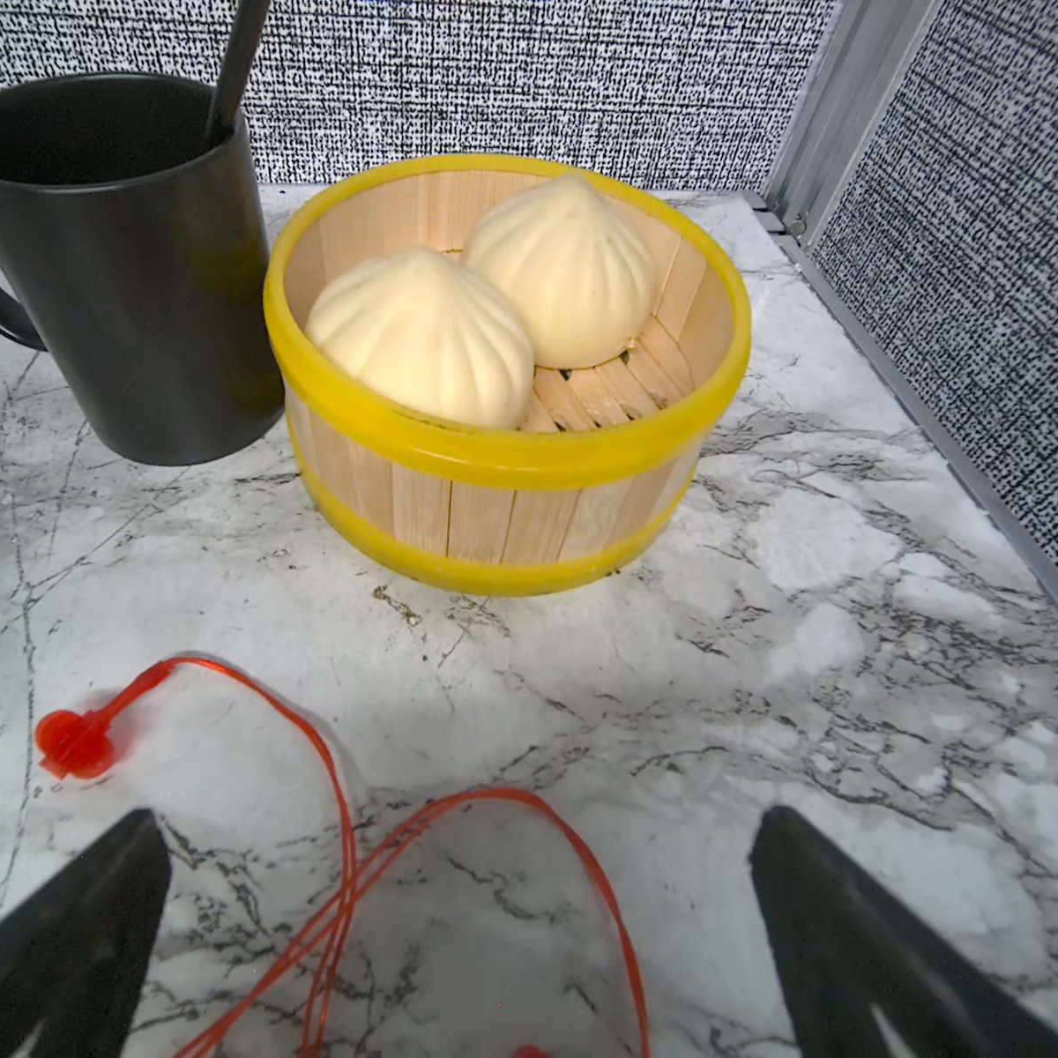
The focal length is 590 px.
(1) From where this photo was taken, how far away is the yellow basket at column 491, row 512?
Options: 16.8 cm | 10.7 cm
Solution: 16.8 cm
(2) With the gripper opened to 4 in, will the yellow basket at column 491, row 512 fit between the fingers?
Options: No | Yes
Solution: No
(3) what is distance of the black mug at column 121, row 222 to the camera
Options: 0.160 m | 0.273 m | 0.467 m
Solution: 0.160 m
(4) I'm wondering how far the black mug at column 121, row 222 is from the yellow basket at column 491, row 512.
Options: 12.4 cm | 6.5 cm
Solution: 12.4 cm
